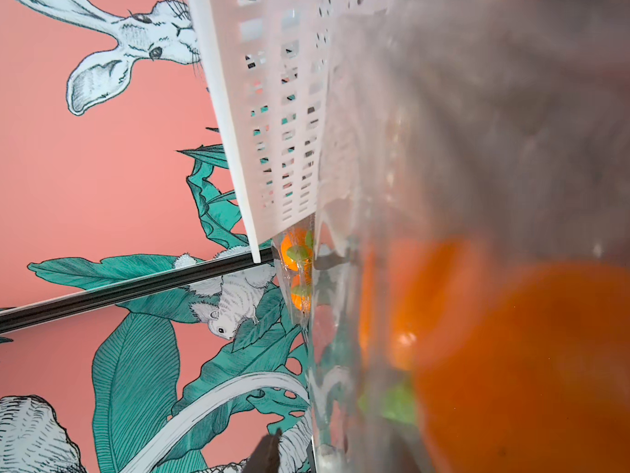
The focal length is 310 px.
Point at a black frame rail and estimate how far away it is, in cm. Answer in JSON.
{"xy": [27, 316], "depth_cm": 73.2}
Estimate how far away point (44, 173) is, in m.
0.457
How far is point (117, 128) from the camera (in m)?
0.429
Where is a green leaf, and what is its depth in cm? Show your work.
Pixel: (137, 356)
Endpoints: (95, 398), (175, 398)
Apparent size = 175 - 95 = 80 px
True size ≈ 17.7 cm
Distance = focal length * true size / apparent size = 310 * 17.7 / 80 = 68.6 cm
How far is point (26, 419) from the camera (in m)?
0.669
